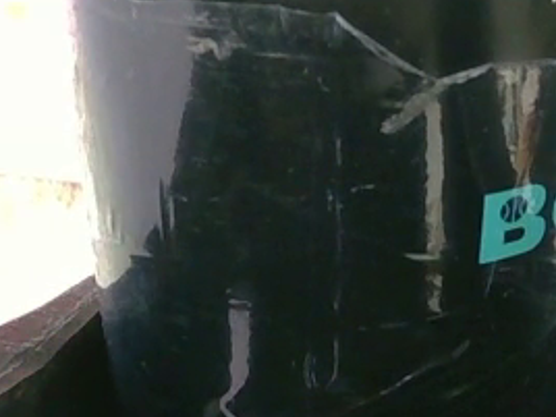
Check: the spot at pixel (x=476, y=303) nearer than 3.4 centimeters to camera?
No
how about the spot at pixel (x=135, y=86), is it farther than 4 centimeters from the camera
Yes
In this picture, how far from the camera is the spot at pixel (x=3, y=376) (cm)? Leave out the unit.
9.3
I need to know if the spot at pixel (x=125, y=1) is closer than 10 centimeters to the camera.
Yes
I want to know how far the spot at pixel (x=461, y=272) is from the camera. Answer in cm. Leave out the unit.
7.9
